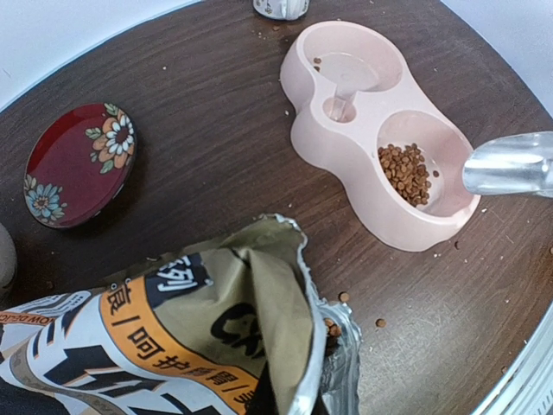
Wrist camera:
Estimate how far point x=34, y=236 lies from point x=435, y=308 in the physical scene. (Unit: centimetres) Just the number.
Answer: 45.3
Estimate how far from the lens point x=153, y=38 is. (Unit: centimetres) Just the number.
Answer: 34.9
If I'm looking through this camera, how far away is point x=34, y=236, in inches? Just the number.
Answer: 9.8
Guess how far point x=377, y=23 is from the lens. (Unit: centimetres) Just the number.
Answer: 40.0
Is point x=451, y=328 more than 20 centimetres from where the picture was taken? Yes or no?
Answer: Yes
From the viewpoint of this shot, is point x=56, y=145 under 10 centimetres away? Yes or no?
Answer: No
